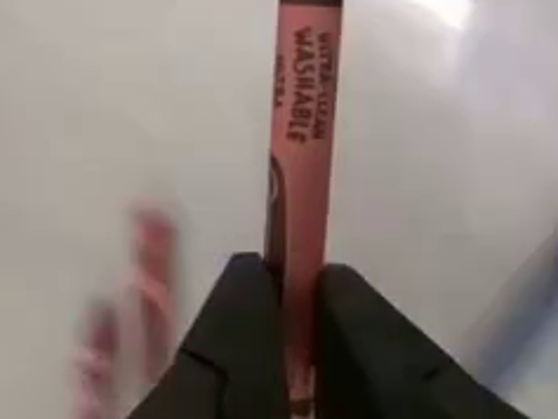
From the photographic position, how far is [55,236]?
8.86 inches

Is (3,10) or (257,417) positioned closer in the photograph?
(257,417)

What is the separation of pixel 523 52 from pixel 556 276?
0.06 metres

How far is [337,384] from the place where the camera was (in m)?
0.08

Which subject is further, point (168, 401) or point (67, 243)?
point (67, 243)

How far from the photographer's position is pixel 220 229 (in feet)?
0.70

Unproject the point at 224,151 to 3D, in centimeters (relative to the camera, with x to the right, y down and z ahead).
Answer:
(-1.6, -1.7, 21.4)

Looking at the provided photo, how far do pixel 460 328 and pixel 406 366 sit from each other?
13.2 centimetres

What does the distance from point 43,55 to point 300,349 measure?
0.17m

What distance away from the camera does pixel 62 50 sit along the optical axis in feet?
0.74

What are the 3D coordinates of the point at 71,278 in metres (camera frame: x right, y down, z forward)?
(-0.062, 0.021, 0.224)

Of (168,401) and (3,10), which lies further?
(3,10)

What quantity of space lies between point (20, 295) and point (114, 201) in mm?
42

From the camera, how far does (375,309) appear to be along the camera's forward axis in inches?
3.49

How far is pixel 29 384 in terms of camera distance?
0.743 feet

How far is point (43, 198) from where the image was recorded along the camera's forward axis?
226 mm

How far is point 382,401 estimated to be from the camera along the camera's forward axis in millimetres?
68

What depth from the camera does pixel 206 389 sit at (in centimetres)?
6.8

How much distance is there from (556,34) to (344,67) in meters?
0.05

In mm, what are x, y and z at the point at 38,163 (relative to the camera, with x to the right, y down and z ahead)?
(-74, -14, 226)

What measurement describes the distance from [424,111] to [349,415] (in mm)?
139
